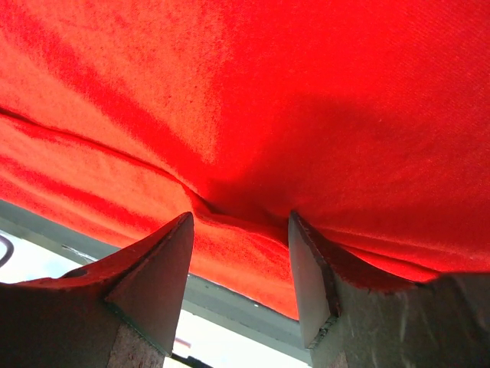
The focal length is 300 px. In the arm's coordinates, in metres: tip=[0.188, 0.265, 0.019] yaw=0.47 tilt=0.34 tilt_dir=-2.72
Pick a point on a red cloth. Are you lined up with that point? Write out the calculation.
Red cloth: at (237, 113)
Spot straight below the gripper: (243, 212)
Error right in the picture ≈ -0.002 m
Error up in the picture ≈ 0.057 m
Picture right, in the arm's axes = (cos(yaw), sin(yaw)) = (cos(0.47), sin(0.47)) = (0.892, 0.453)
Picture up, in the arm's axes = (-sin(yaw), cos(yaw)) = (-0.453, 0.892)
Move = error right · picture right + error up · picture up = -0.002 · (0.892, 0.453) + 0.057 · (-0.453, 0.892) = (-0.028, 0.050) m
New position = tip + move = (0.188, 0.265) + (-0.028, 0.050) = (0.160, 0.315) m
Length of the move = √((-0.028)² + 0.050²) = 0.057 m
Lined up (within 0.02 m)? 0.057 ≥ 0.02, so no
